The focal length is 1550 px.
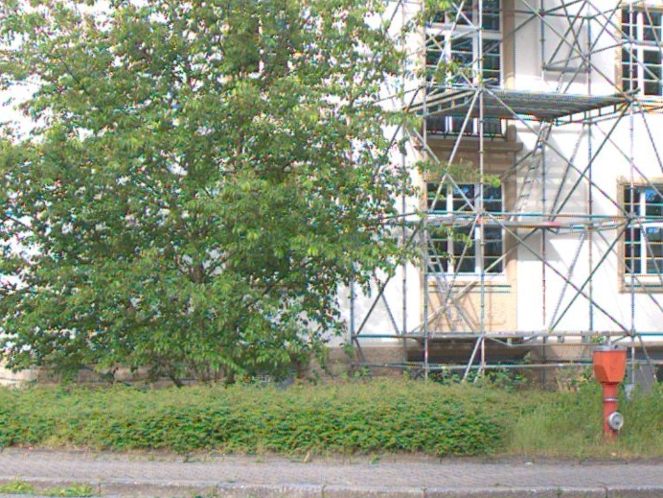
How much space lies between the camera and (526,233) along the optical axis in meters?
30.6

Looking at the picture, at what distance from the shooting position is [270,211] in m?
21.3

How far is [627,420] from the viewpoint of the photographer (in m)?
18.1

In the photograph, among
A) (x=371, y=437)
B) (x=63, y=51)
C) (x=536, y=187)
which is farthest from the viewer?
(x=536, y=187)

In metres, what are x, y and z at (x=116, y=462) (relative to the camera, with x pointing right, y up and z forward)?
(-2.44, -2.31, 17.55)

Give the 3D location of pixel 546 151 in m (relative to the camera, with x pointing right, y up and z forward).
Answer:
(4.29, 1.85, 30.85)

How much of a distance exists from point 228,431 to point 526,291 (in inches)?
540

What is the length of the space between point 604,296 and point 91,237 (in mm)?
12957

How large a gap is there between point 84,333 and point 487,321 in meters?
10.2

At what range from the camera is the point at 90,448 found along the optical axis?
18.5 m

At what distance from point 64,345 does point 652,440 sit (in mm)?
12402

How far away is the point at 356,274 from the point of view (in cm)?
2430

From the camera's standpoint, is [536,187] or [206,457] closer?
[206,457]

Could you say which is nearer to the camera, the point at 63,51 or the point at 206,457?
the point at 206,457

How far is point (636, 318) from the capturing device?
31501 mm

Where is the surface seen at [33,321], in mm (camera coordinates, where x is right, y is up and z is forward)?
(-4071, -954, 21260)

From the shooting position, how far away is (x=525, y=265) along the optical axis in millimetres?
30585

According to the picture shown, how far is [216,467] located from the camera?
54.9 feet

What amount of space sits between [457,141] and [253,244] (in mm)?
10397

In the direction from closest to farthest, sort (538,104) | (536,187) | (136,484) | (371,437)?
(136,484) < (371,437) < (538,104) < (536,187)

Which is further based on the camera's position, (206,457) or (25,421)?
(25,421)

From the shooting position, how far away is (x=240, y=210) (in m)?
20.6

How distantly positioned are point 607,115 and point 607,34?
5.16 ft
